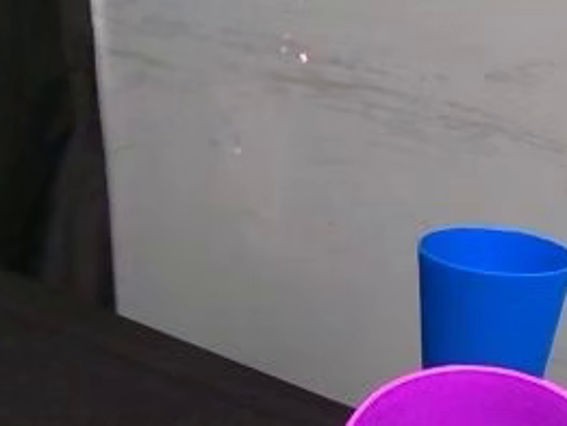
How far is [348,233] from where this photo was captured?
2.900 feet

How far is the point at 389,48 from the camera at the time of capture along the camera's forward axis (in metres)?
0.807

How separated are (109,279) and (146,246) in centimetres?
8.0

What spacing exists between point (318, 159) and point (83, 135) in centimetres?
34.0

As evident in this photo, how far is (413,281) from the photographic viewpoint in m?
0.840

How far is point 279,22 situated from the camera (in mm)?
891

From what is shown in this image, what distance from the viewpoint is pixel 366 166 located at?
852 mm

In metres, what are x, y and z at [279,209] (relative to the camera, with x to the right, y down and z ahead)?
(-0.002, -0.003, 0.942)

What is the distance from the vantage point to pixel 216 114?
97.5 cm

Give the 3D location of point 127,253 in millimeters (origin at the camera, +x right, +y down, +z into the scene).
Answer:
(-194, 52, 1125)

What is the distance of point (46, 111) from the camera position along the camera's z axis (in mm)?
1037

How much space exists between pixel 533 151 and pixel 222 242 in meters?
0.410

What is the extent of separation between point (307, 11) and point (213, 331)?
1.330 feet

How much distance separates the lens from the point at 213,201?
1.006 m

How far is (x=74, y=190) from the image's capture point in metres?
1.094

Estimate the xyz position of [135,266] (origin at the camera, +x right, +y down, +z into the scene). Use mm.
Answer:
(-182, 68, 1121)

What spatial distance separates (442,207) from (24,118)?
19.59 inches

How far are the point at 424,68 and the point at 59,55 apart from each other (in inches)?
18.05
